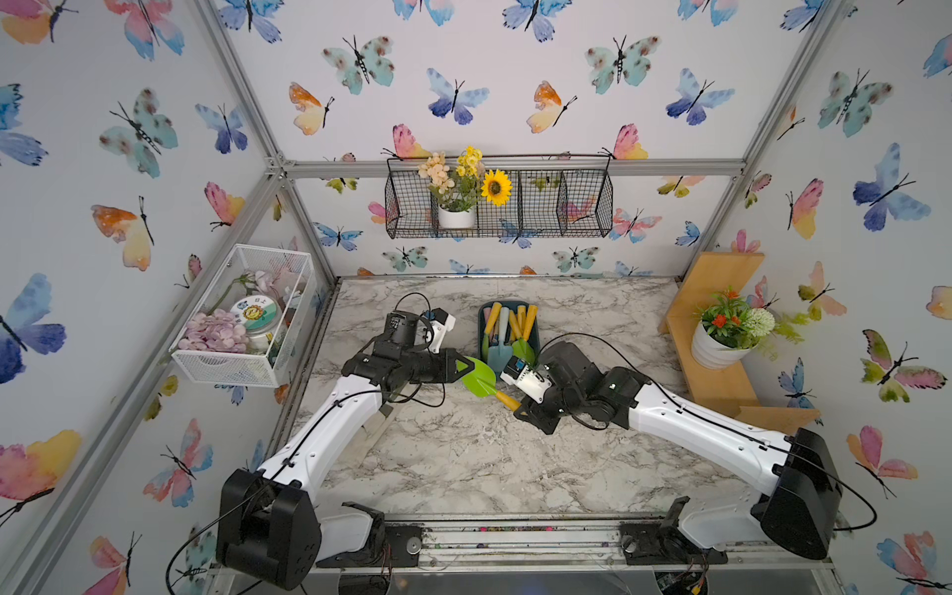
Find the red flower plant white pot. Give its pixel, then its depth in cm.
(725, 332), 83.2 cm
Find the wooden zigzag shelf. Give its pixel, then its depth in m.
(694, 276), 0.921 m
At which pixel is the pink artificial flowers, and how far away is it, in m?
(219, 330), 0.608 m
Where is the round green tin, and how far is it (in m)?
(258, 314), 0.667 m
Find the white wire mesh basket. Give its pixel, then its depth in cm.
(249, 324), 65.3 cm
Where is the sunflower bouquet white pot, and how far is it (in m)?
(459, 184), 0.879 m
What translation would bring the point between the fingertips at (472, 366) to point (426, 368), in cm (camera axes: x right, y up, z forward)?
-8.1, 1.0, -10.6
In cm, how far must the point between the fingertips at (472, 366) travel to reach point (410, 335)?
18.7
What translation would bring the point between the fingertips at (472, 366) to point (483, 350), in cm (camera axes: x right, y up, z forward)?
1.8, 1.6, 19.0
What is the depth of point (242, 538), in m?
0.408
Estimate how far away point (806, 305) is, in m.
0.785
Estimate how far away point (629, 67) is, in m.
0.801
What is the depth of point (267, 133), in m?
0.881
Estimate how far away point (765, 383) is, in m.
0.904
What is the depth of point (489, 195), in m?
0.817
